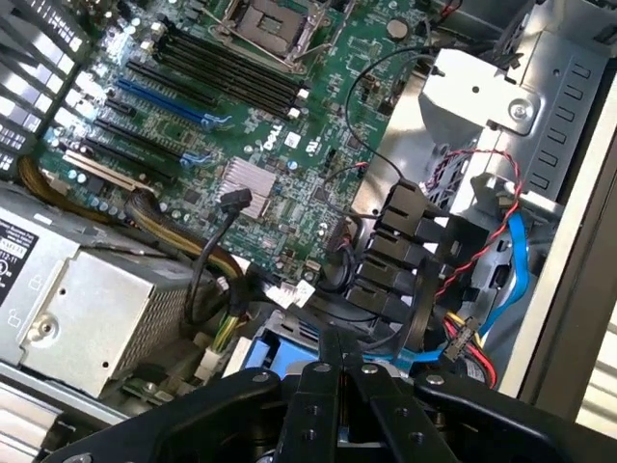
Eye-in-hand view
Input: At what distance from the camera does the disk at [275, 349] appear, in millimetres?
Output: It's about 208 millimetres away.
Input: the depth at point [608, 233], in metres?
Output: Roughly 0.203 metres.
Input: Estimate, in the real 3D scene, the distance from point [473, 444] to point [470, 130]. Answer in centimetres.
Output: It comes to 25.4 centimetres.
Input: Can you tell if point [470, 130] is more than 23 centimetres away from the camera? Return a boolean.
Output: True
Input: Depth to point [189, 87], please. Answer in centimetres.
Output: Somewhere near 35.3 centimetres.
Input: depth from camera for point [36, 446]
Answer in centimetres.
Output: Roughly 34.0 centimetres.
